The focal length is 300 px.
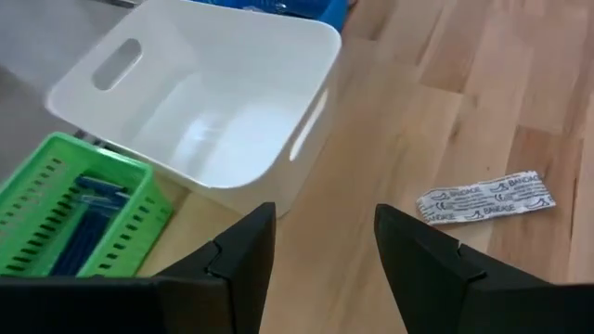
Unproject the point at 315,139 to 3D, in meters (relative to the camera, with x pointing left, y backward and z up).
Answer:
(-0.012, -0.226, 0.022)

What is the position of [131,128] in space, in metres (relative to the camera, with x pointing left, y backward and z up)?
(0.162, -0.289, 0.040)

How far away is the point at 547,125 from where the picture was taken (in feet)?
0.76

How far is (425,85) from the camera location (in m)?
0.27

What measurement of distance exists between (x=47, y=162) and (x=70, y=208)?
0.04 meters

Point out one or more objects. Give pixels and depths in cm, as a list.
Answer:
- green bin (56, 176): 24.3 cm
- sachet (484, 197): 21.1 cm

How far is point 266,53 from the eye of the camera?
0.26m

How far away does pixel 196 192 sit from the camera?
0.26 m

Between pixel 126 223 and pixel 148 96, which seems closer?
pixel 126 223

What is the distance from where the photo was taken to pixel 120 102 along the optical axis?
271 millimetres

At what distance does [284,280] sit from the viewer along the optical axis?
0.689 ft

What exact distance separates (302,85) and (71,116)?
0.18m

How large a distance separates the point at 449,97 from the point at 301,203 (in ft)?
0.52

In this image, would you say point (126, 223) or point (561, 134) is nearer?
point (126, 223)

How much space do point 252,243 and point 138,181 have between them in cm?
19.1

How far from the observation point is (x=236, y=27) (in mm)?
249

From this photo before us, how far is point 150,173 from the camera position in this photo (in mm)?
203
